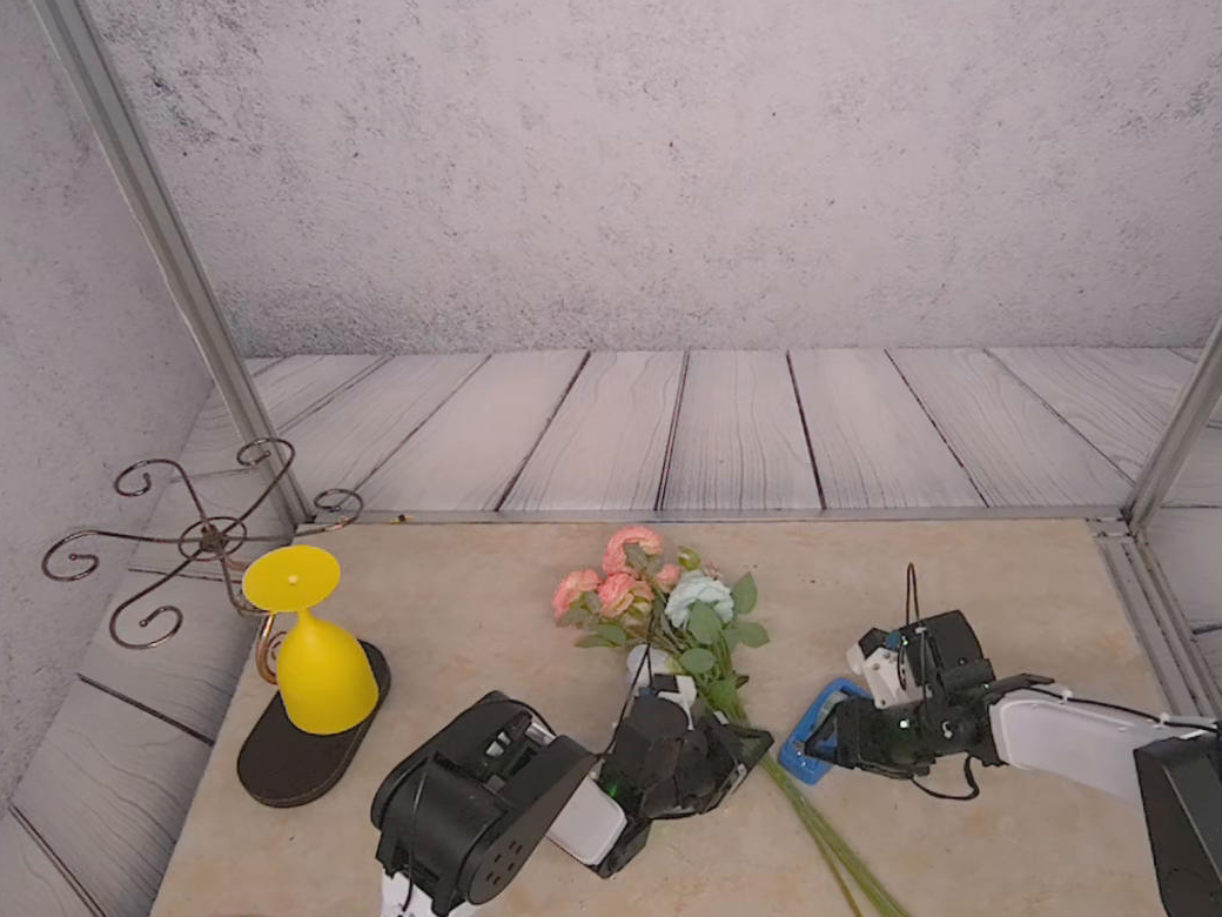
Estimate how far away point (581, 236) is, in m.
0.975
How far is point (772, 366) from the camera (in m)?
1.099
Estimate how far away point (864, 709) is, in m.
0.871
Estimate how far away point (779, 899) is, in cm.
89.1
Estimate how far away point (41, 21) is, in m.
0.780
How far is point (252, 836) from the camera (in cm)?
94.4
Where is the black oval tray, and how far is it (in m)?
(260, 741), 0.992 m
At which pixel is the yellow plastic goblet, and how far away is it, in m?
(327, 683), 0.781 m
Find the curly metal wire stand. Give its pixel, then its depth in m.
(221, 539), 0.783 m
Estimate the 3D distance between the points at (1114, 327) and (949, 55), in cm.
39.6
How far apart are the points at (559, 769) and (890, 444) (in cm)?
76.7
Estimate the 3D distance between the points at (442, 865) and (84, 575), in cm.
43.1
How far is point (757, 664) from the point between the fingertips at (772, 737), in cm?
11.6
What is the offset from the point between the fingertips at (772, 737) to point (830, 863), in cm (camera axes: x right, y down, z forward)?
5.0, 11.4, -7.7
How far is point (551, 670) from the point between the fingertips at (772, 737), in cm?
28.0
